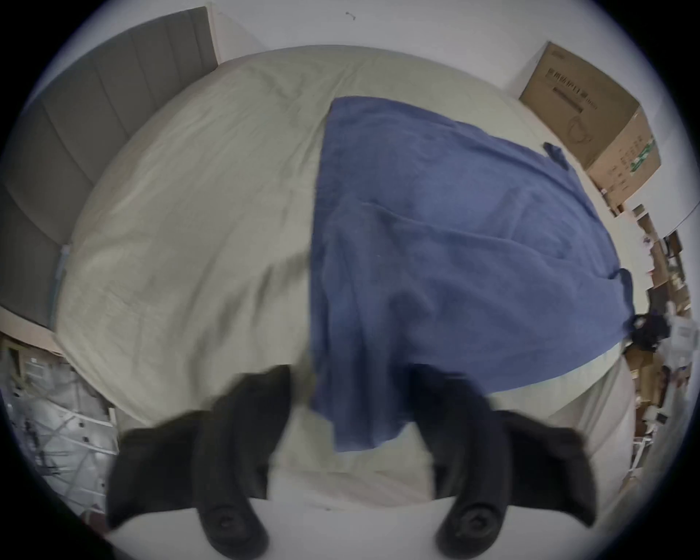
Q1. please estimate depth for the spot at pixel (381, 315)
Measure in cm. Round it. Answer in JSON.
A1. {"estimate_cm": 14}

Q2. What is the depth value of the spot at pixel (480, 367) in cm? Round it. Answer in JSON.
A2. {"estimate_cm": 16}

Q3. Could you work out the distance between the spot at pixel (255, 136) and the spot at pixel (480, 367) in cm? Round it. Answer in JSON.
A3. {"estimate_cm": 34}

Q4. Distance from the spot at pixel (260, 119) to the spot at pixel (447, 195) in cm? Round it. Answer in JSON.
A4. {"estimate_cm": 25}

Q5. Give the 3D distance separating the spot at pixel (319, 349) and the spot at pixel (404, 118). Measure in cm. Round it. Answer in JSON.
A5. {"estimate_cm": 29}

Q6. What's the front-to-back distance from the spot at pixel (319, 349) to the spot at pixel (260, 119), relative to the camera in cm? Round it. Answer in JSON.
A6. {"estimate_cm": 8}

Q7. Depth of the spot at pixel (404, 118) from the viewer in cm? Round it. Answer in JSON.
A7. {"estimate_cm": 22}

